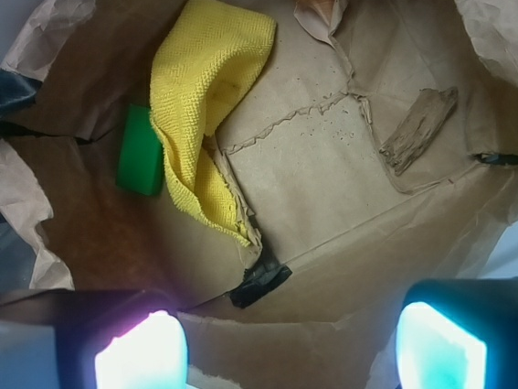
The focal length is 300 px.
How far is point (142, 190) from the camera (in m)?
0.219
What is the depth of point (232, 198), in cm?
21.6
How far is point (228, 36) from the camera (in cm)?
19.3
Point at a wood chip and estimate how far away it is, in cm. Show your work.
Position in the image: (418, 130)
Edges: (389, 167), (445, 90)
Size in pixels = sqrt((445 - 389)^2 + (167 - 90)^2) = 95 px
Actual size ≈ 6.5 cm
Depth = focal length * actual size / size in pixels = 300 * 6.5 / 95 = 20.5 cm
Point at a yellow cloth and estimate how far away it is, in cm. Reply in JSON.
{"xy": [205, 90], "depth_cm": 18.4}
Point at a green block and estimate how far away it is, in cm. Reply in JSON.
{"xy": [140, 151], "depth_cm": 21.3}
